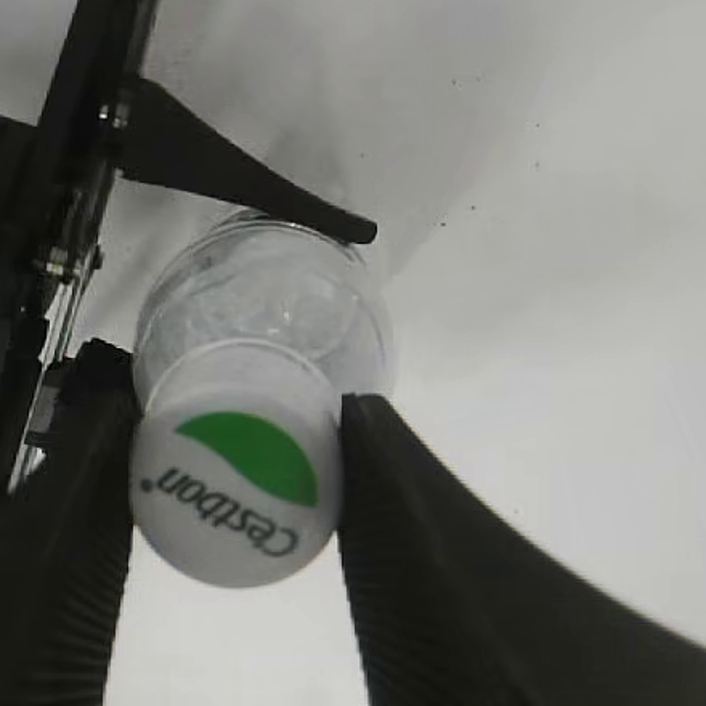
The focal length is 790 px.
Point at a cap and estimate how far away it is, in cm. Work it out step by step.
Location: (236, 483)
Edge pixels: (235, 340), (235, 586)
Apparent size = 586 - 340 = 246 px
Physical size ≈ 3.5 cm
Distance = focal length × physical size / apparent size = 790 × 3.5 / 246 = 11.2 cm
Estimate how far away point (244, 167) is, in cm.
19.6
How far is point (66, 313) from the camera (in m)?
0.217
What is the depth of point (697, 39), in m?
0.253
